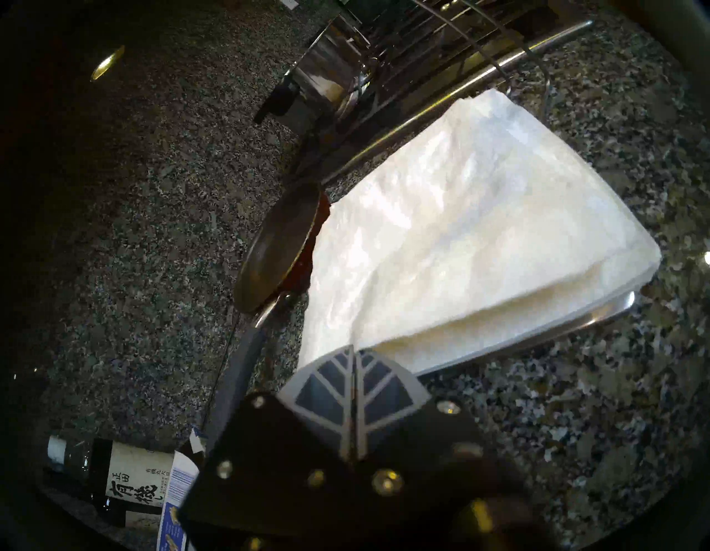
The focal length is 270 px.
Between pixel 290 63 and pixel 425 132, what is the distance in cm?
71.0

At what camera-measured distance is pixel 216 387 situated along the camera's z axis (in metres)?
0.404

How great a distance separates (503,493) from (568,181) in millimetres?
115

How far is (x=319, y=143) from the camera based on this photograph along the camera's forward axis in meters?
0.450

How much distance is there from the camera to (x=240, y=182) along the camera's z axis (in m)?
0.509

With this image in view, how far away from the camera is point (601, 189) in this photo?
0.088 metres

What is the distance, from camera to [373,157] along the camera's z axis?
1.147 feet

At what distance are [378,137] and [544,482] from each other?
0.372m

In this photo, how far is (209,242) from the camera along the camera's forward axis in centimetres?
45.0

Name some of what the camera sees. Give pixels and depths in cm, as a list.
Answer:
- top napkin (441, 230): 13.9 cm

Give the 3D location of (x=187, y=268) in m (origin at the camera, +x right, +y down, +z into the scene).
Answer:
(-0.270, -0.013, 0.418)

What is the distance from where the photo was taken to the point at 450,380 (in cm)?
15.1

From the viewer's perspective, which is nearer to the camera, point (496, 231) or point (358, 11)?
point (496, 231)

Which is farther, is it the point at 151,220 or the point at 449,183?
the point at 151,220

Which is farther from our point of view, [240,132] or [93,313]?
[240,132]

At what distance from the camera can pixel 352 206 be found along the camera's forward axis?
21.5 cm

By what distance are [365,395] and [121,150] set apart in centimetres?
53.1

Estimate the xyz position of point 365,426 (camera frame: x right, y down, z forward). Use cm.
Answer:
(0.3, 4.2, 7.3)
